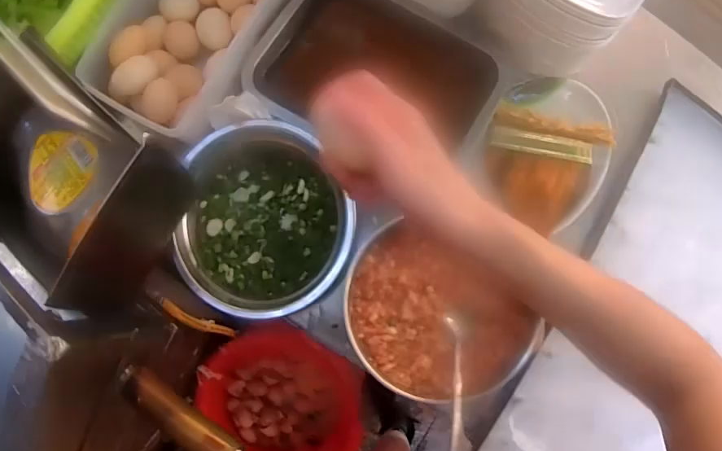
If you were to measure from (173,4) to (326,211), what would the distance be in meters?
0.32

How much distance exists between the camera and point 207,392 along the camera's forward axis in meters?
0.99

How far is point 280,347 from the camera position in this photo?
108.8 centimetres

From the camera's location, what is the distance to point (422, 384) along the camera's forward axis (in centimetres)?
44.2

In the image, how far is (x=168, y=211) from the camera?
474mm

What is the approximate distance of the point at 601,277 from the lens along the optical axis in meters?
0.30

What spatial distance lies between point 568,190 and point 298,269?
30.4 centimetres

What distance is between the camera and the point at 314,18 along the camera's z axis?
1.807ft

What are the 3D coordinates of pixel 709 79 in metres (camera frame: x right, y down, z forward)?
(0.484, -0.203, 0.560)

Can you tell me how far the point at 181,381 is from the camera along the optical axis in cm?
94.7

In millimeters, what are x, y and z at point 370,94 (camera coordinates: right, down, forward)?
(4, -82, 310)

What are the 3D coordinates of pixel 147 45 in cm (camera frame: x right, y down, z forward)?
(-26.1, -19.9, 52.8)

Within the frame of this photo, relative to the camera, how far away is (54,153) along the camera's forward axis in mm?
358

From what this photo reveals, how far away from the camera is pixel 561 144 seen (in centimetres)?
52.6
